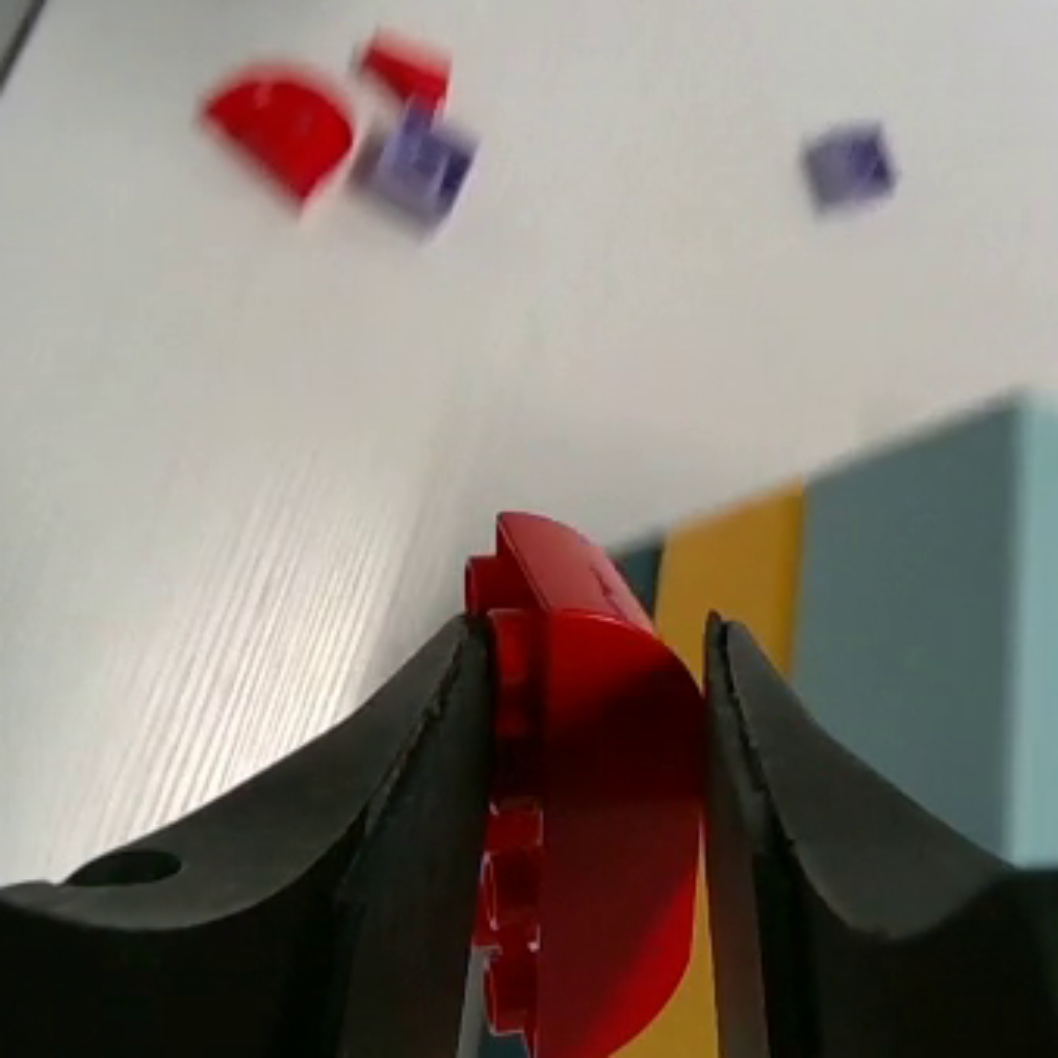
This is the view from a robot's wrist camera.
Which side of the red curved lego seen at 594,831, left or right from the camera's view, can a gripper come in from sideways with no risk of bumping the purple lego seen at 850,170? Left
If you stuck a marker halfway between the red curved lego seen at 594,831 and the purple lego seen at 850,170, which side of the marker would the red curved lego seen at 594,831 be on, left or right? Left
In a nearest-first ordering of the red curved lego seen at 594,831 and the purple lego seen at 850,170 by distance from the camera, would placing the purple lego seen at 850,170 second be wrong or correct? Correct
